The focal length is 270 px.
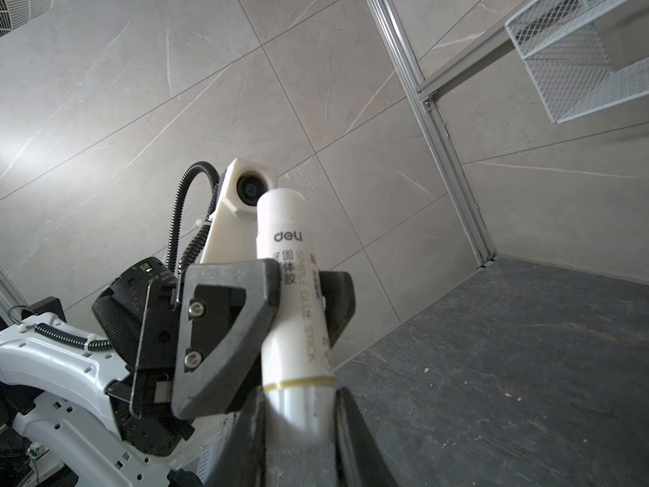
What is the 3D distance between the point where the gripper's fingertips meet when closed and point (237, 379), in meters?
0.03

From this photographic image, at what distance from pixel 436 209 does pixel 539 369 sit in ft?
1.37

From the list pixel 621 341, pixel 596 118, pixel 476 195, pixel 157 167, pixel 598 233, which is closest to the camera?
pixel 621 341

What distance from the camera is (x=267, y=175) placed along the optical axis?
181 mm

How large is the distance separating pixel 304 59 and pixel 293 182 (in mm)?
271

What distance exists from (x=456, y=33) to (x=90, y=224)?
0.85 metres

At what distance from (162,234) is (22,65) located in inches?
16.89

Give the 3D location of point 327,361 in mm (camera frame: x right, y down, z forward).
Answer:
(0, 36, 89)

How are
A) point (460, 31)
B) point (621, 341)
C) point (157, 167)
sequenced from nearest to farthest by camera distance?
point (621, 341), point (460, 31), point (157, 167)

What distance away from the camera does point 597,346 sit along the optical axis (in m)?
0.41

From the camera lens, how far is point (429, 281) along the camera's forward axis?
0.76m

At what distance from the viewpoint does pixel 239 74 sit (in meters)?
0.62

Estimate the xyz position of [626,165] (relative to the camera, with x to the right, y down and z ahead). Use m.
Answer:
(0.428, -0.104, 0.429)

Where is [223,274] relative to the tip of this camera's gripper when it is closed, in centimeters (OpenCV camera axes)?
(-3.2, -3.9, 1.4)

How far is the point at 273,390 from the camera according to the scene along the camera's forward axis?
0.270 feet

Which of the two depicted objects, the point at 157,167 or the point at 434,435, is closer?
the point at 434,435

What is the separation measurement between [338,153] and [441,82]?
0.26 metres

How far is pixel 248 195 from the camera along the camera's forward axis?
6.91 inches

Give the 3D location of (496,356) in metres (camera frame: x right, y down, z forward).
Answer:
(0.277, 0.173, 0.468)

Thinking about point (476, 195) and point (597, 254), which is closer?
point (597, 254)

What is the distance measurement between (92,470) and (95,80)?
0.68 m

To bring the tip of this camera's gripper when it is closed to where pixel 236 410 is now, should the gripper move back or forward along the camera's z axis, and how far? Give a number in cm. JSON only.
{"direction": "forward", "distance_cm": 3.4}

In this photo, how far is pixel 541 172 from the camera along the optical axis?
54.3cm

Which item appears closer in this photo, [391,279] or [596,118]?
[596,118]

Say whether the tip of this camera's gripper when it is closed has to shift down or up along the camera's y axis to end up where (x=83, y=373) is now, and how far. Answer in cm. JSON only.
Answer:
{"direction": "down", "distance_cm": 6.9}

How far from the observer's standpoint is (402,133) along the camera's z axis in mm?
710

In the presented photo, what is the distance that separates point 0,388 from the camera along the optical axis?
29.1 centimetres
